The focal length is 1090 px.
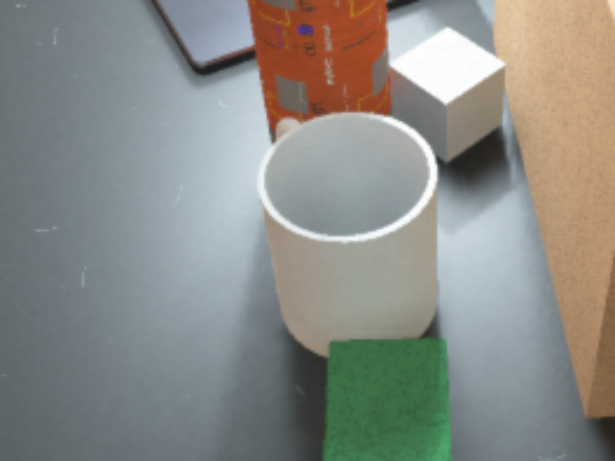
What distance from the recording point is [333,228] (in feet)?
2.05

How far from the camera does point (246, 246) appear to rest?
63.9 centimetres

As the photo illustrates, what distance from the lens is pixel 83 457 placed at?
1.833 feet

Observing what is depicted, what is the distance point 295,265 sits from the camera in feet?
1.75

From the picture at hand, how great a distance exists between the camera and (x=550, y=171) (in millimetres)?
572

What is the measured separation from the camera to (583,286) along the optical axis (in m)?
0.52

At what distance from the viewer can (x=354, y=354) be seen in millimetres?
546
